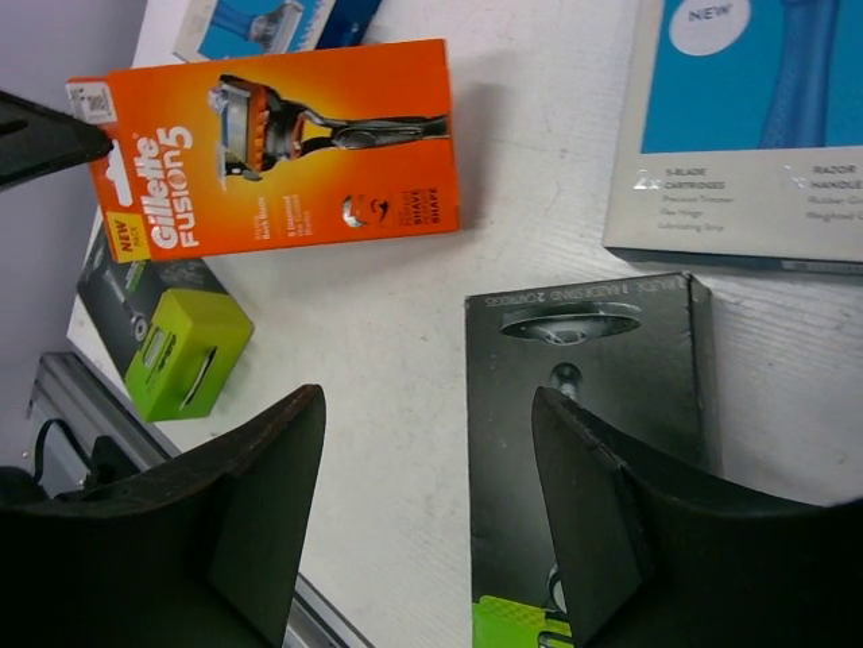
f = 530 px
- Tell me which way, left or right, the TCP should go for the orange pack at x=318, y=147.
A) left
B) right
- A) left
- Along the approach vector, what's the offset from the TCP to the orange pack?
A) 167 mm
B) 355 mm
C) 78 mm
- A) 167 mm
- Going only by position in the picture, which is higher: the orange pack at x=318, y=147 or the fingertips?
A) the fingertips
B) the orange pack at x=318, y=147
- B) the orange pack at x=318, y=147
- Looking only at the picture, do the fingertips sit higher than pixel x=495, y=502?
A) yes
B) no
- A) yes
